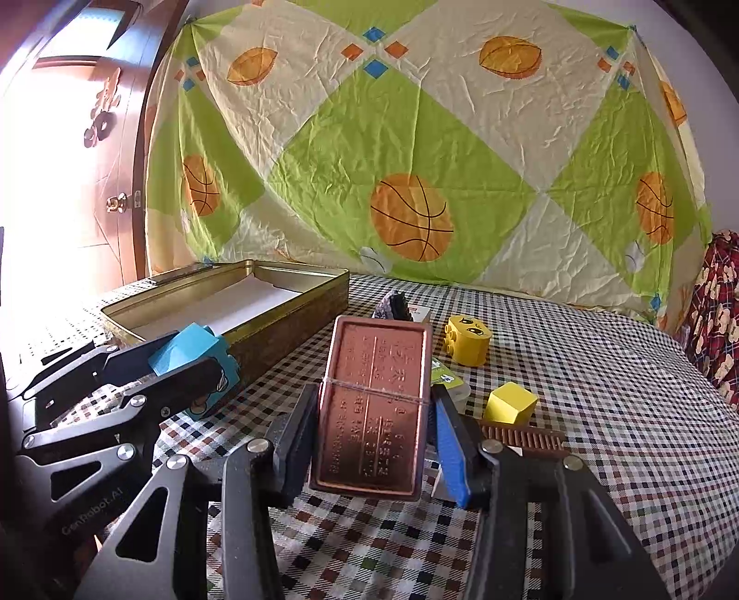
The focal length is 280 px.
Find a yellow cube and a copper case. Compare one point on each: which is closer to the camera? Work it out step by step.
Yellow cube: pixel (511, 403), depth ≈ 17.3 cm
Copper case: pixel (370, 447), depth ≈ 9.5 cm
Depths: 9.5 < 17.3
Closer: copper case
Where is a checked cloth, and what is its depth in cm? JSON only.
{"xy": [601, 361], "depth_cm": 27.4}
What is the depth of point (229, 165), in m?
0.52
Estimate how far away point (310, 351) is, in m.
0.28
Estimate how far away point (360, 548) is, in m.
0.10
